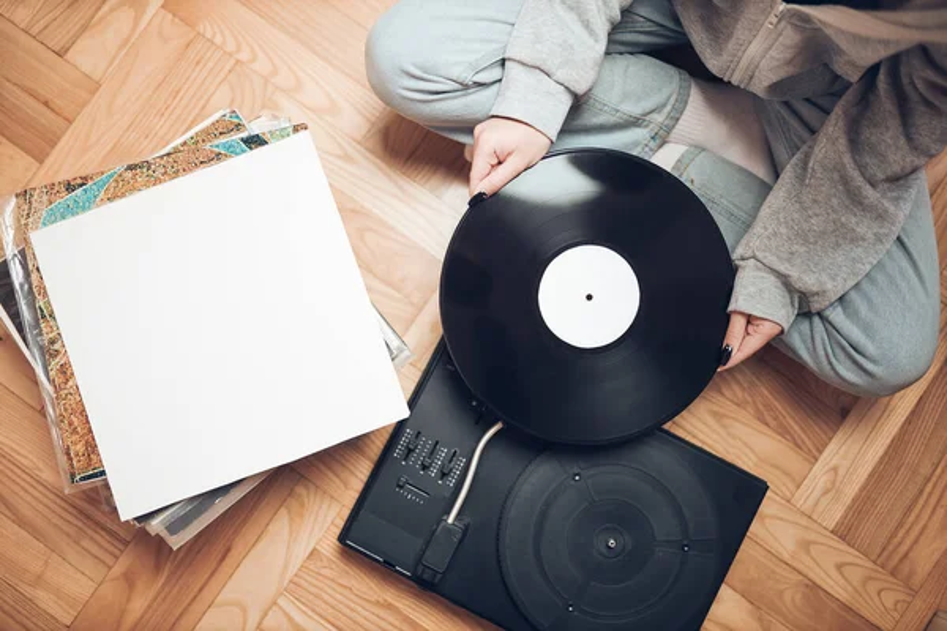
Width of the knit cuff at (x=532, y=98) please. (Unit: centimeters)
7.3 centimeters

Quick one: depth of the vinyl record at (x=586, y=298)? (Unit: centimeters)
104.9 centimeters

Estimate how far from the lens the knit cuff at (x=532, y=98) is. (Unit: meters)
1.056 meters

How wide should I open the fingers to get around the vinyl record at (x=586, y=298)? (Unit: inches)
11.7 inches

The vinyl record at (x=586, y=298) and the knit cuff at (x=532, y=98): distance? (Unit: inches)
8.3 inches

